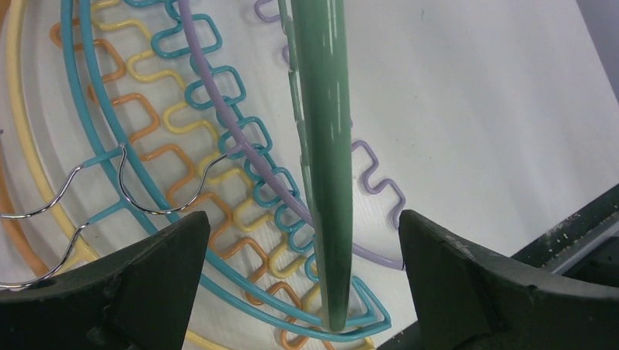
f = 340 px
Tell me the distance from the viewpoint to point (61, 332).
Roughly 6.0 cm.
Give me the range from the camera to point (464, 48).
Around 42.5 cm.
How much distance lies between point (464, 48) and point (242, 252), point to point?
About 37.1 cm, straight-line.
